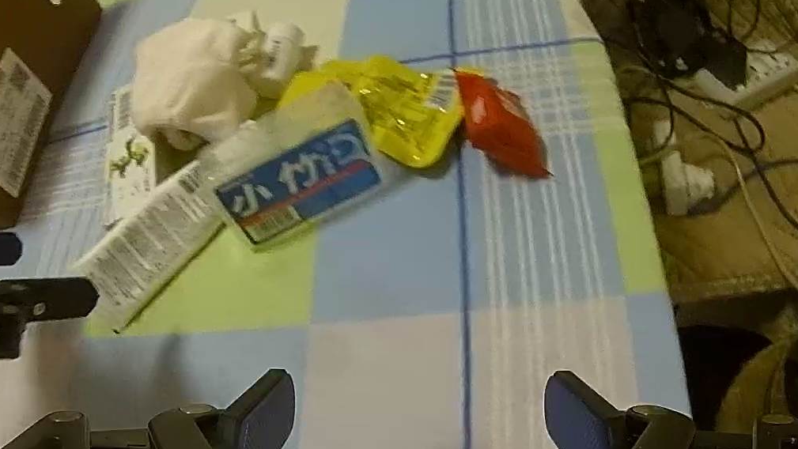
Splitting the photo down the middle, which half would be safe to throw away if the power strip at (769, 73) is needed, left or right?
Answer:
left
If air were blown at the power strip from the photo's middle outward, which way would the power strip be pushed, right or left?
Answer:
right
